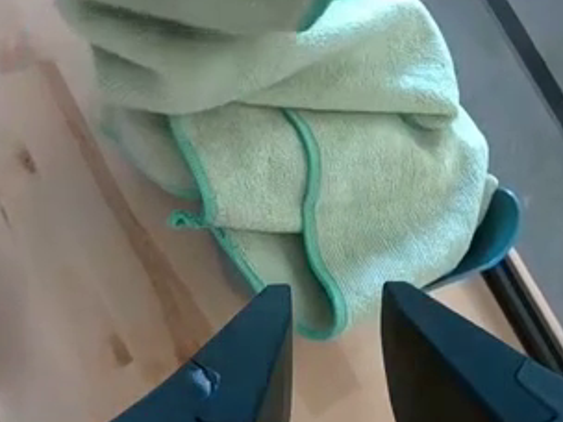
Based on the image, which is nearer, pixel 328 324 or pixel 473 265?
pixel 328 324

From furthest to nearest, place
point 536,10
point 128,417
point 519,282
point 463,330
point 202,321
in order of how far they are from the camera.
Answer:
1. point 536,10
2. point 519,282
3. point 202,321
4. point 463,330
5. point 128,417

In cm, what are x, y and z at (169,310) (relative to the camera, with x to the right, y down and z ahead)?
(-7.7, 6.8, 41.8)

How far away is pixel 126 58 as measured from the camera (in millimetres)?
274

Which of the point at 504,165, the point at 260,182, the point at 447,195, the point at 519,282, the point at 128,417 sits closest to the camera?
the point at 128,417

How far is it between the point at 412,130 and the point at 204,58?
0.144 m

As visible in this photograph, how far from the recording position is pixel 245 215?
11.73 inches

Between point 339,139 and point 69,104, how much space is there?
0.220m

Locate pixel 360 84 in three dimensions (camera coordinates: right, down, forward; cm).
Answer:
(4.4, -7.0, 33.5)

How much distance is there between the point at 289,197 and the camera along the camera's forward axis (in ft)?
1.005

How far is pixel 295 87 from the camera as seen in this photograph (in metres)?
0.312

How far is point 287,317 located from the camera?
9.1 cm

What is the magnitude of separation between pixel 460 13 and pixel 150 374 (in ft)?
5.219

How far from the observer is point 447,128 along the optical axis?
1.203ft

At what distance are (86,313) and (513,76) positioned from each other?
62.64 inches

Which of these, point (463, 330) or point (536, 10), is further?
point (536, 10)

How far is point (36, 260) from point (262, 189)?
0.192 meters

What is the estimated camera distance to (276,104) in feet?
1.016

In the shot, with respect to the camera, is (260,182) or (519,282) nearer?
(260,182)

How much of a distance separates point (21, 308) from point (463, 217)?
0.933 feet

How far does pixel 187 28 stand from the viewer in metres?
0.267

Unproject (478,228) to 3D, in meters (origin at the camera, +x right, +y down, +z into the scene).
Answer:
(0.122, 0.011, 0.370)

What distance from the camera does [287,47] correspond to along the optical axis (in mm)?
286
